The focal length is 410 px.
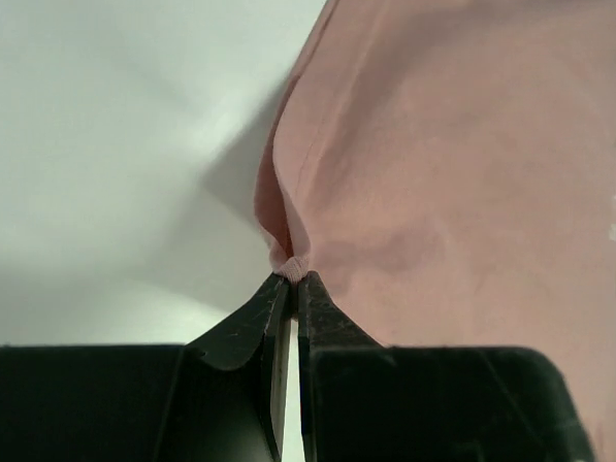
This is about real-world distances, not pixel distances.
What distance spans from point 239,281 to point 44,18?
142mm

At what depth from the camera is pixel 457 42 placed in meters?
0.23

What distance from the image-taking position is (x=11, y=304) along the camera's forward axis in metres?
0.17

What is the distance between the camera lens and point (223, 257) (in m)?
0.21

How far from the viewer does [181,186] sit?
0.20 metres

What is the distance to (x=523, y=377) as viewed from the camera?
0.104 ft

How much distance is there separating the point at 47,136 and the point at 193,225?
0.232ft

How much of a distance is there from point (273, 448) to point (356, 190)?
0.14 m

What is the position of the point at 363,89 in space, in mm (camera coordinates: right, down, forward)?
(30, -76, 215)

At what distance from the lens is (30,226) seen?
16.6 centimetres

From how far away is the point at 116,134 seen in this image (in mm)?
179

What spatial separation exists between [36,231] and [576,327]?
1.108ft

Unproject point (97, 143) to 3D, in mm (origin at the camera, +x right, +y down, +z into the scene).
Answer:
(-92, -38, 175)

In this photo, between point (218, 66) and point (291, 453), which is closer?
point (218, 66)

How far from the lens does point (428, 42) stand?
0.22 m

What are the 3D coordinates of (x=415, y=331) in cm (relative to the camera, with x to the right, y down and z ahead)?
(6.1, 5.7, 22.7)

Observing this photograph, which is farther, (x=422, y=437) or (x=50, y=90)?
(x=50, y=90)

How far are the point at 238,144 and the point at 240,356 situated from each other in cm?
15.3

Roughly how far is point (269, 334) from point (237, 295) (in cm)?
13.2

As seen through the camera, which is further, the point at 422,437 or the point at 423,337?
the point at 423,337

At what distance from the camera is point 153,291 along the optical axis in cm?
19.3

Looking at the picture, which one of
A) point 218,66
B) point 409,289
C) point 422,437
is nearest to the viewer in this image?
point 422,437

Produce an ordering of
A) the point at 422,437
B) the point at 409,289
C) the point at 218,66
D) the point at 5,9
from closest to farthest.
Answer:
1. the point at 422,437
2. the point at 5,9
3. the point at 218,66
4. the point at 409,289
